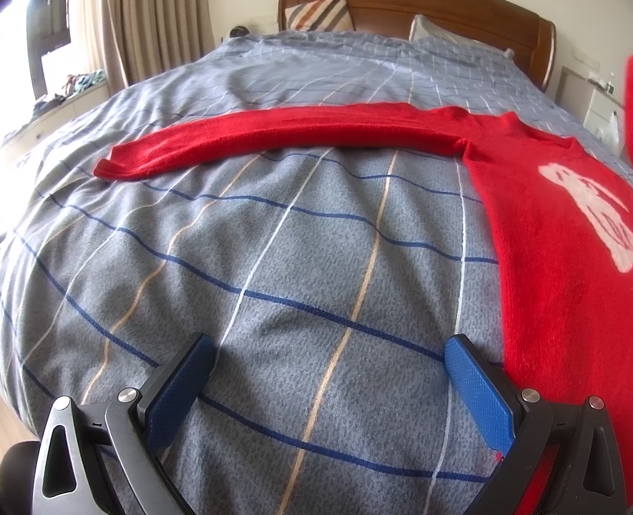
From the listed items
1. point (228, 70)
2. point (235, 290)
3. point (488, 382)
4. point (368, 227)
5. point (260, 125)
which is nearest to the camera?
point (488, 382)

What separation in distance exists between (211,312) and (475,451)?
0.373ft

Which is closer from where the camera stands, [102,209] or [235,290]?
[235,290]

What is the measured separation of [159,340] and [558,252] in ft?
0.67

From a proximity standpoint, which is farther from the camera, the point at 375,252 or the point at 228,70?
the point at 228,70

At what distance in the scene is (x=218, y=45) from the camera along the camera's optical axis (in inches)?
66.16

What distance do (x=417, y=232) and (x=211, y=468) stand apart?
136 mm

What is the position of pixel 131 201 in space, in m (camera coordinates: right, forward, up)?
(-0.127, 0.155, 0.038)

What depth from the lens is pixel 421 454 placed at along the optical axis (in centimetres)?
6.9

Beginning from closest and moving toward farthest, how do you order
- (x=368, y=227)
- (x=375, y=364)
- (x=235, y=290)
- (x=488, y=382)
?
(x=488, y=382)
(x=375, y=364)
(x=235, y=290)
(x=368, y=227)

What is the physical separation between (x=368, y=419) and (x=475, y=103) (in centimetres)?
50.6

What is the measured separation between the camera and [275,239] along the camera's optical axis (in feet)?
0.42

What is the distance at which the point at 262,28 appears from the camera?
4.849 ft

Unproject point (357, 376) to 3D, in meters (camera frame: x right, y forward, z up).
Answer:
(0.014, 0.087, -0.040)

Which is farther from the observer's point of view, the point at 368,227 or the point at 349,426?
the point at 368,227

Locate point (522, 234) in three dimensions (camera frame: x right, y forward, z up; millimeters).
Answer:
(114, 122, 13)

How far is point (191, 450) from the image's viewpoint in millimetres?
71

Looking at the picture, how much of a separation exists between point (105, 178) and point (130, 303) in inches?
6.30

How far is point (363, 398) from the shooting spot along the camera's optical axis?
0.269ft

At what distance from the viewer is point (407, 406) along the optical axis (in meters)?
0.08

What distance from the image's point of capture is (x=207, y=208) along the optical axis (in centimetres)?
14.7

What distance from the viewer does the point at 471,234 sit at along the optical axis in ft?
0.43

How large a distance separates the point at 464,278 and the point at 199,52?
2.49m
